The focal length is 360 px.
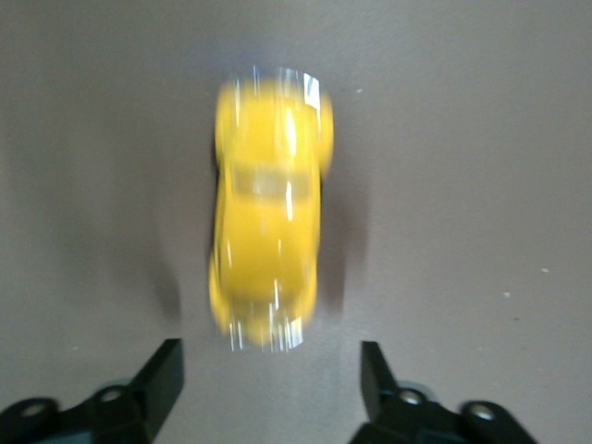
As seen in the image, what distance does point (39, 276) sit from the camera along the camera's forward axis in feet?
0.503

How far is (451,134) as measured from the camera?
6.26 inches

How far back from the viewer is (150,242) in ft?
0.509

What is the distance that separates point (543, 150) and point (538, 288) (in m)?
0.067

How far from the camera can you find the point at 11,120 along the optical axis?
0.143 m

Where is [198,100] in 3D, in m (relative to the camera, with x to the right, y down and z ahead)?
(-0.041, -0.051, 0.147)

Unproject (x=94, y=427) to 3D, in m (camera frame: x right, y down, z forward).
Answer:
(-0.055, 0.056, 0.096)

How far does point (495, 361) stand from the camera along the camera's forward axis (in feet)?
0.590

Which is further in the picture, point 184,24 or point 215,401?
point 215,401

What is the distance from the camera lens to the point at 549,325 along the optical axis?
179mm

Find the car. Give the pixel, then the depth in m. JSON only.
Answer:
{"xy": [268, 214], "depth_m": 0.125}

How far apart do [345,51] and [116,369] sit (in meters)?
0.174

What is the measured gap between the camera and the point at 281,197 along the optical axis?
125mm

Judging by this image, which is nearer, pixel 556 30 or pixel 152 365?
pixel 152 365

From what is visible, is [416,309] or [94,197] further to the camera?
[416,309]

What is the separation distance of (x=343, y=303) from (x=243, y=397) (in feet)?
0.217

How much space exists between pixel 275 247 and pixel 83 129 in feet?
0.310

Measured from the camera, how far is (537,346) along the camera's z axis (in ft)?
0.593
